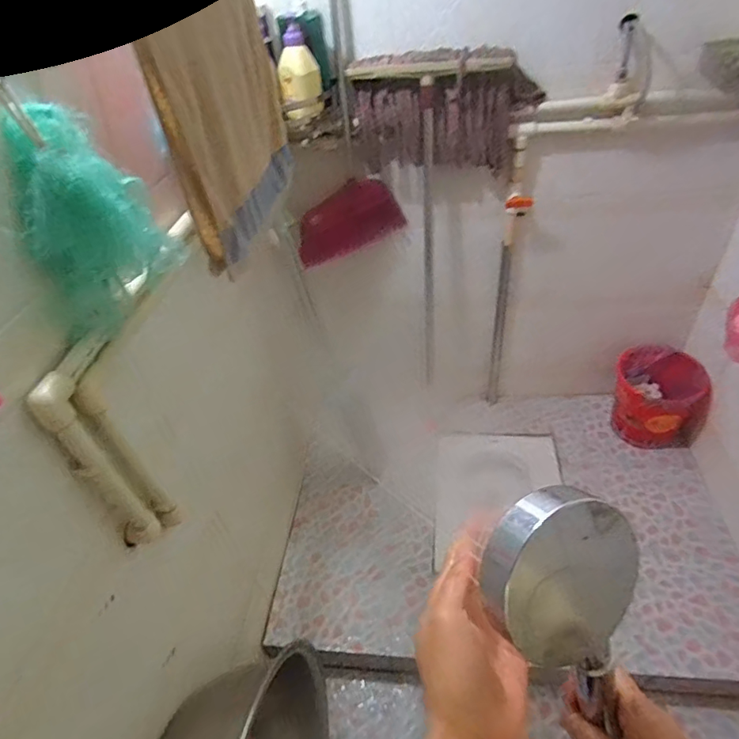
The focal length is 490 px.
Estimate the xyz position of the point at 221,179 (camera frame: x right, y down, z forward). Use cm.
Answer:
(-16.8, -21.6, 55.5)

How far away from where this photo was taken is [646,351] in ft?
5.023

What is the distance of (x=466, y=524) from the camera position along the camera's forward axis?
5.055ft

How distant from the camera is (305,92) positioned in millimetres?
1064

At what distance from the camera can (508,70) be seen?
1.098 m

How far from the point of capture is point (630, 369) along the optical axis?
1575mm

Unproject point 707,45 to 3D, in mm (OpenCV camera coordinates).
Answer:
(782, -749, 1132)

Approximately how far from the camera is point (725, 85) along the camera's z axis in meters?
1.154

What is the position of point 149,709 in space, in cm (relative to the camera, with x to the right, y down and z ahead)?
(-35.0, 54.0, 77.8)

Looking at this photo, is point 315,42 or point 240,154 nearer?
point 240,154

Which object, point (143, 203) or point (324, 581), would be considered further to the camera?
point (324, 581)

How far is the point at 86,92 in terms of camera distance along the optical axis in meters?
0.642

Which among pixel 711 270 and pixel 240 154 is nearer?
pixel 240 154

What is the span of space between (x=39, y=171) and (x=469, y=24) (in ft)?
3.355

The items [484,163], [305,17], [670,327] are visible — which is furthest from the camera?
[670,327]

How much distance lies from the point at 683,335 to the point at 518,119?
852 mm

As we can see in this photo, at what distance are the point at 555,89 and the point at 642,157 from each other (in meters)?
0.284

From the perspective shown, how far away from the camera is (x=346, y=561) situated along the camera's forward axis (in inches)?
54.67

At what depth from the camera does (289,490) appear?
140.2cm

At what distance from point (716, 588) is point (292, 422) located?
117.0 centimetres

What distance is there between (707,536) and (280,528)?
118.4 centimetres

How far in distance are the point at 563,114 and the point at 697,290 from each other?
0.662 meters

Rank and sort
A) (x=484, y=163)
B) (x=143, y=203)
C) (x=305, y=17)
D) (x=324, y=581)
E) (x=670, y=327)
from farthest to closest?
(x=670, y=327) > (x=324, y=581) > (x=484, y=163) > (x=305, y=17) > (x=143, y=203)
